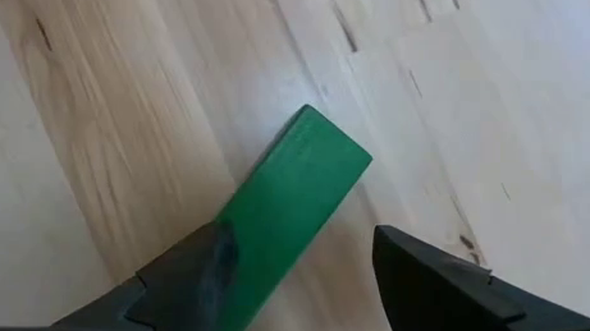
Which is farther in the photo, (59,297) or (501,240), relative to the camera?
(501,240)

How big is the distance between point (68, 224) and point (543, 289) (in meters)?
0.140

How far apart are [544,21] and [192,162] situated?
115 millimetres

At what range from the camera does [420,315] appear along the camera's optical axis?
82 mm

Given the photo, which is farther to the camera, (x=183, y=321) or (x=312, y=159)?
(x=312, y=159)

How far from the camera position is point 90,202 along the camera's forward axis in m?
0.111

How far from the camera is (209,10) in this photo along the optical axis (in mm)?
118

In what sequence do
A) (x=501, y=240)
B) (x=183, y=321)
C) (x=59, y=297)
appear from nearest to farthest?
(x=183, y=321) → (x=59, y=297) → (x=501, y=240)

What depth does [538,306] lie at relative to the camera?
0.067 meters

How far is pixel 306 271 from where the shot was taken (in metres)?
0.119

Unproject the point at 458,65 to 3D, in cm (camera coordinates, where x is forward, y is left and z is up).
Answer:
(12.8, -4.9, 3.0)

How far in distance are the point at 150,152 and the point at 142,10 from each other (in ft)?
0.132

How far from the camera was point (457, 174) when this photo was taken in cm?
12.7

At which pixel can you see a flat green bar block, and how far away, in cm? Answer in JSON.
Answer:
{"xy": [316, 178], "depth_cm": 11.2}

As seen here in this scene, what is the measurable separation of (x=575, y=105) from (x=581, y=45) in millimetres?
19

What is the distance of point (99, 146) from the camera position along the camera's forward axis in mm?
112

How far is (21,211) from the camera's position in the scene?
0.108m

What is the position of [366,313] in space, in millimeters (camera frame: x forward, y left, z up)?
(122, -20, -43)
